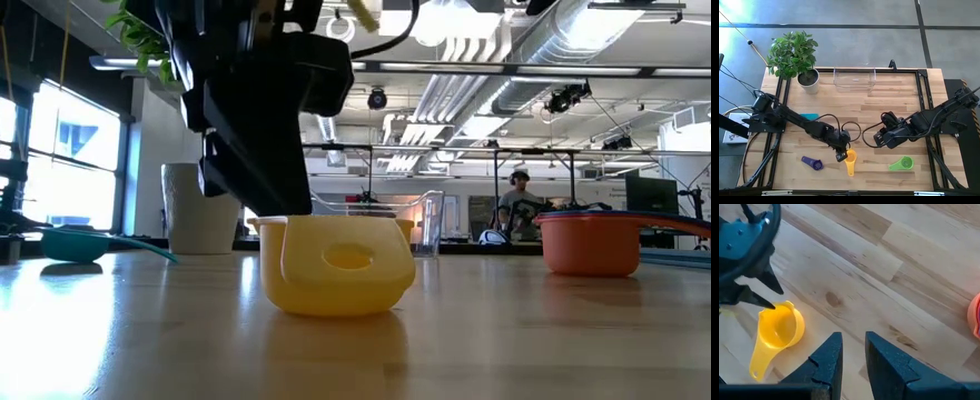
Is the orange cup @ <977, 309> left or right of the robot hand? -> Right
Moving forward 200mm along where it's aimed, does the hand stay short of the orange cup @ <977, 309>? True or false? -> False
